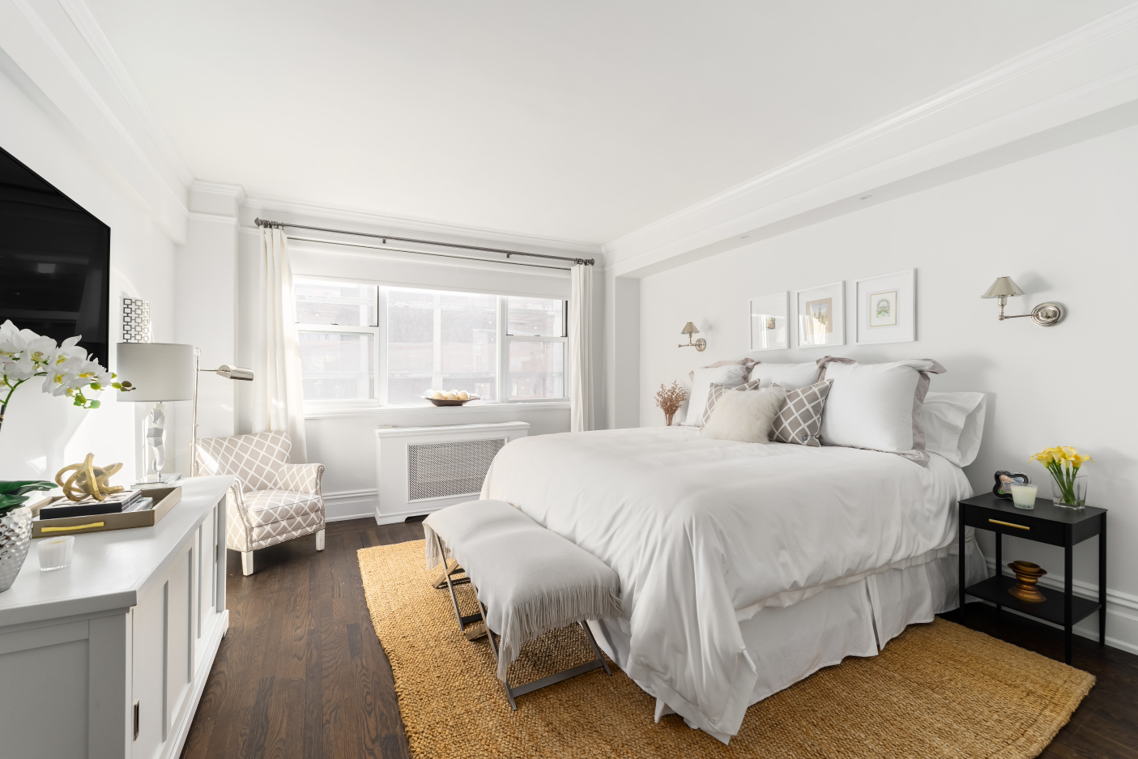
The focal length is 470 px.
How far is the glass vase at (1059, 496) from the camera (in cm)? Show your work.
Edges: (1051, 488), (1087, 488)
Actual span ≈ 16.5 cm
Span in the image = 1087 − 1051 = 36 px
Distance from the camera = focal length × actual span / span in the image = 470 × 16.5 / 36 = 215.4 cm
